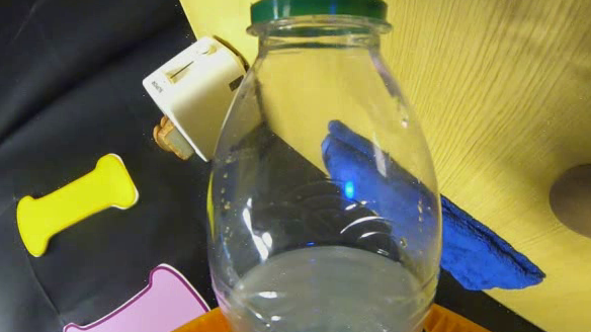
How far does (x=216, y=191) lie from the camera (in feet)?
0.280

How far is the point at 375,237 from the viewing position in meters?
0.074

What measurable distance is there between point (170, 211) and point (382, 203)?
0.579 metres

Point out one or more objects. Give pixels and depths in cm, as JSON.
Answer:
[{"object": "tilted bottle", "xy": [321, 203], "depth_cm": 7.4}]

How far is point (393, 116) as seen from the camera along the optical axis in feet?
0.248

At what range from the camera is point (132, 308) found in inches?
18.09

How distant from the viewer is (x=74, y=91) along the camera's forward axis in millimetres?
536

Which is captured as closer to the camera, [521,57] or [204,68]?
[521,57]

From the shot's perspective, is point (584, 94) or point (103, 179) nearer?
point (584, 94)

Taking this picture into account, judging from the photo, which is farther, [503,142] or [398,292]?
[503,142]

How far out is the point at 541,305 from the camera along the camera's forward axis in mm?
292

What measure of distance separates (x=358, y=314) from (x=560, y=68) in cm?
16.5

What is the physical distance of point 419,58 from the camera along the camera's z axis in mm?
206

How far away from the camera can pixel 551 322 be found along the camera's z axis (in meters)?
0.296

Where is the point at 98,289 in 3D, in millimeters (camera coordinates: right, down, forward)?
(-393, 281, 512)

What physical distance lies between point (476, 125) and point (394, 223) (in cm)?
17.9

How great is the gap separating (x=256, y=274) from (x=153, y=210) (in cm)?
57.5

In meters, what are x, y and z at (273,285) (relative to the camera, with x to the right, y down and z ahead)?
(-0.006, 0.035, 0.078)
